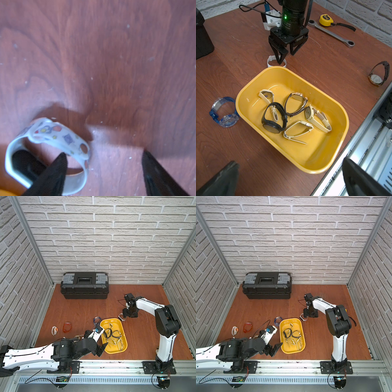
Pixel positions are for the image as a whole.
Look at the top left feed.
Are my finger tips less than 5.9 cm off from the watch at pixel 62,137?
yes
